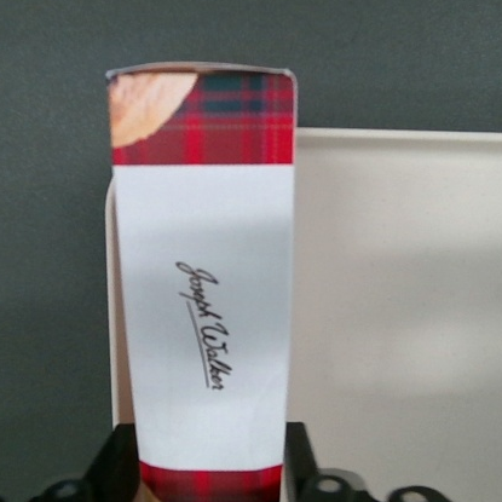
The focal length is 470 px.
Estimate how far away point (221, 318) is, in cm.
12.9
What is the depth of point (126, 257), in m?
0.125
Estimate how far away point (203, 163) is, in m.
0.118
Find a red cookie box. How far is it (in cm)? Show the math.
Position in the image: (203, 293)
Edge pixels: (123, 317), (289, 317)
Apparent size = 289 - 123 = 166 px
Actual size ~ 4.6 cm
Depth = focal length * actual size / apparent size = 470 * 4.6 / 166 = 13.0 cm
